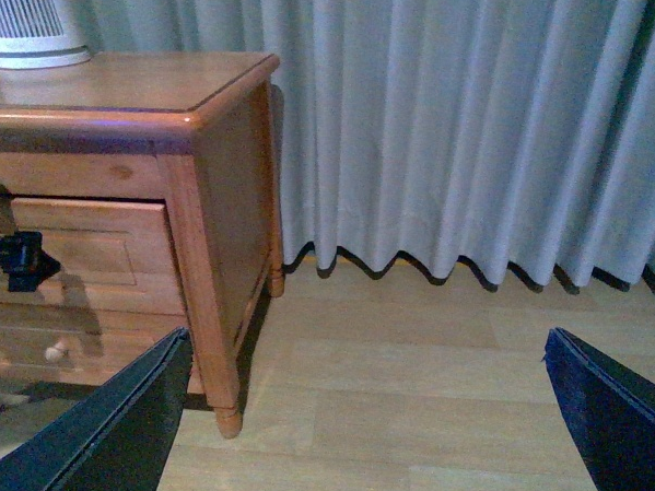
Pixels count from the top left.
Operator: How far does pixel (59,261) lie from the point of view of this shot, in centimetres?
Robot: 50.6 centimetres
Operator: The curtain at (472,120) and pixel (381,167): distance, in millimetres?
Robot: 198 millimetres
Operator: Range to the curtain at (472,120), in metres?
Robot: 0.833 metres
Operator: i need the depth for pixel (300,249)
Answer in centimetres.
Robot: 105.6 centimetres
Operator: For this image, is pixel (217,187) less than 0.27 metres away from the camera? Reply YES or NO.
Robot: NO
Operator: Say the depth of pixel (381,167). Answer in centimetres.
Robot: 90.0 centimetres
